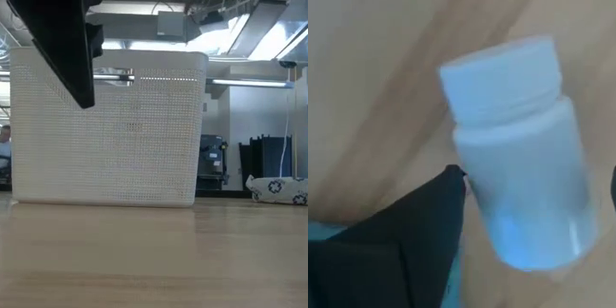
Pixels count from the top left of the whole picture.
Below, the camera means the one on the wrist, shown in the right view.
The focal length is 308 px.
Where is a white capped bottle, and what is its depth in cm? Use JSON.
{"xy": [523, 171], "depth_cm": 8.7}
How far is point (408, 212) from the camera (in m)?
0.072
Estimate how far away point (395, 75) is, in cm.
10.9
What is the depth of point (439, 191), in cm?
8.8
